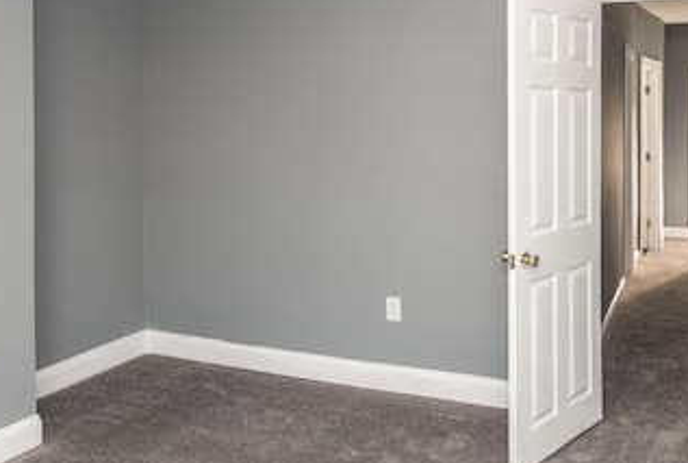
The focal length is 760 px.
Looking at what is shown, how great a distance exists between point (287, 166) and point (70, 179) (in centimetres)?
113

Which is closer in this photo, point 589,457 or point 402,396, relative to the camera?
point 589,457

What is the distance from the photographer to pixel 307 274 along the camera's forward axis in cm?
429

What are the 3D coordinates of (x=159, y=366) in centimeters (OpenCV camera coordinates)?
(-103, 75, 456)

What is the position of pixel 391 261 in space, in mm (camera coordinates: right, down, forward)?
(261, 154, 4052)

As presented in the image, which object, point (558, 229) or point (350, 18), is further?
point (350, 18)

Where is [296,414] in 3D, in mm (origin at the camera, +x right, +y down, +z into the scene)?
(-214, 861, 3784)

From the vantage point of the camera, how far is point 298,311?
14.2 feet

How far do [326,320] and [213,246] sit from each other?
829mm

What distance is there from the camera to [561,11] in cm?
309

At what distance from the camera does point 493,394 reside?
3.81 meters

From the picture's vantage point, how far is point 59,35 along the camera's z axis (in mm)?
4033

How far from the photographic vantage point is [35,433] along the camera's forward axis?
3492 millimetres

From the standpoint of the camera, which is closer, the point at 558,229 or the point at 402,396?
the point at 558,229

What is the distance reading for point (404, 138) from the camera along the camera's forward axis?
3940 millimetres

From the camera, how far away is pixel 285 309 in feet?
14.3

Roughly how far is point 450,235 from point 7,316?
2.02 meters

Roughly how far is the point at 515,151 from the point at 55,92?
8.03 feet

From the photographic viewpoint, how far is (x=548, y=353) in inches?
125

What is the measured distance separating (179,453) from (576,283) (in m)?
1.85

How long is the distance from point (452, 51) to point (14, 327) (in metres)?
2.33
